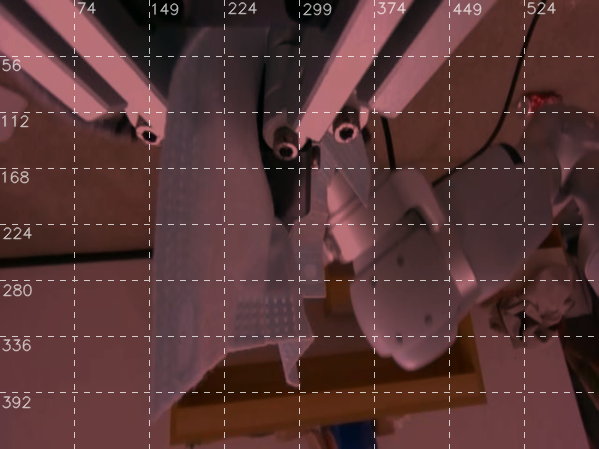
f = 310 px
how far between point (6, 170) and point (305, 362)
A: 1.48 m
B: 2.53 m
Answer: A
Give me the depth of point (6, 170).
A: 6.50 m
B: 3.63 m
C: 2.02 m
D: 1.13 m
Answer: D
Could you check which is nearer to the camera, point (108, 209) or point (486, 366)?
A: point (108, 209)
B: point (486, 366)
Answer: A
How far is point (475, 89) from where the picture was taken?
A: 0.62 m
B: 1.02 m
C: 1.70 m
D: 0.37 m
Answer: B
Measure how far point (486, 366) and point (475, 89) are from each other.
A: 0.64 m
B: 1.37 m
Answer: B
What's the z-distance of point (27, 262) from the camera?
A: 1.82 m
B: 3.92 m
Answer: A
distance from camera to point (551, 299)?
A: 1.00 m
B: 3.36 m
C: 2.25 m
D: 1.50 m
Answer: D
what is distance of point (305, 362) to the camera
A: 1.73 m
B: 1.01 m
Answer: A
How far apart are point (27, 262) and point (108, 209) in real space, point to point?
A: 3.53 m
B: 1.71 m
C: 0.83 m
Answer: C
